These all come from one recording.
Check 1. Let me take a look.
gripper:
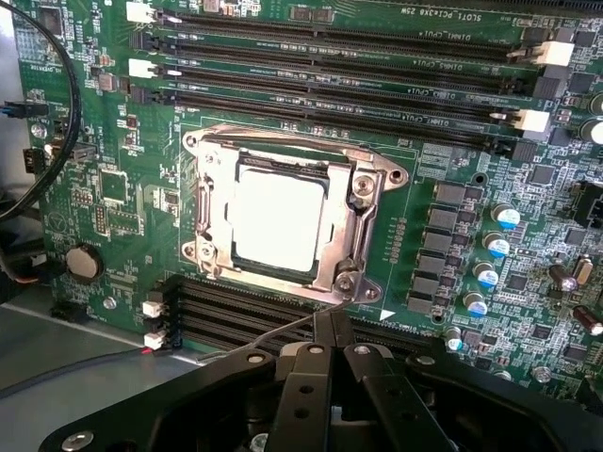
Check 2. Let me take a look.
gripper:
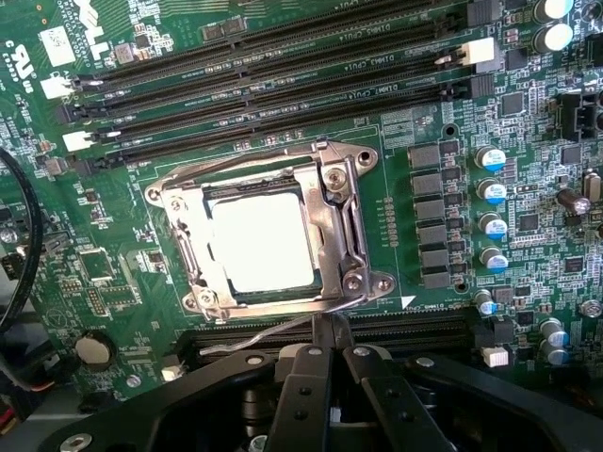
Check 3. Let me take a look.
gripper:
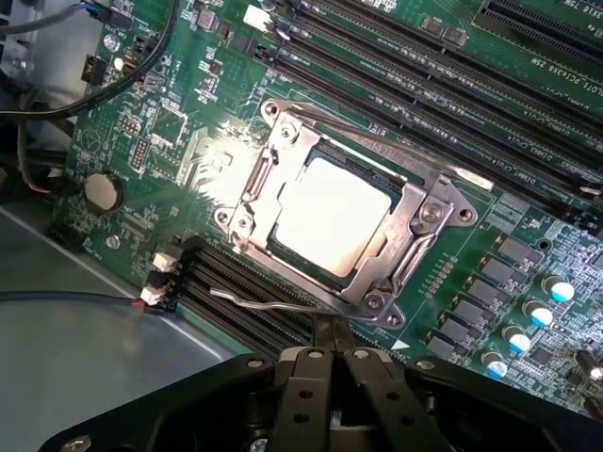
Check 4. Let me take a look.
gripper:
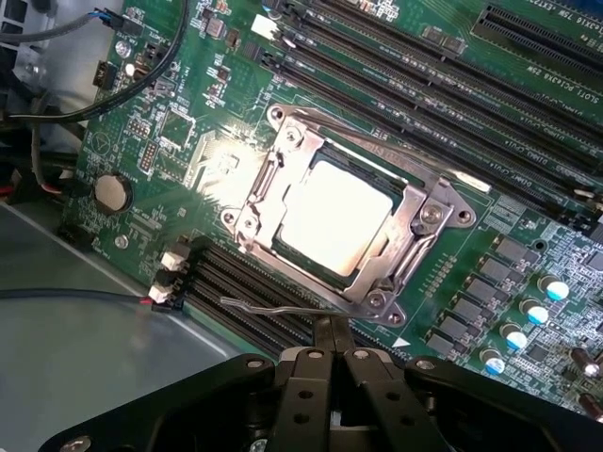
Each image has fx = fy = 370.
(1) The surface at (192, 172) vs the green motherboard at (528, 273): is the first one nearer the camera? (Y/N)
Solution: N.
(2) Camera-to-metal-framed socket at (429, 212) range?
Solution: 15.5 cm.
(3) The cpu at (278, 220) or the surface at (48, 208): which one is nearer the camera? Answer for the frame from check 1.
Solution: The cpu at (278, 220).
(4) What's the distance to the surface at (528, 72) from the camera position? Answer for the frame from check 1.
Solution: 12.4 cm.
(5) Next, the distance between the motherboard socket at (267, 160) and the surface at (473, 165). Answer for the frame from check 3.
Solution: 8.5 cm.
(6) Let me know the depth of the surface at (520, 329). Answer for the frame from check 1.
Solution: 16.5 cm.
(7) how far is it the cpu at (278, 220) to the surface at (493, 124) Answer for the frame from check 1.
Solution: 9.5 cm.
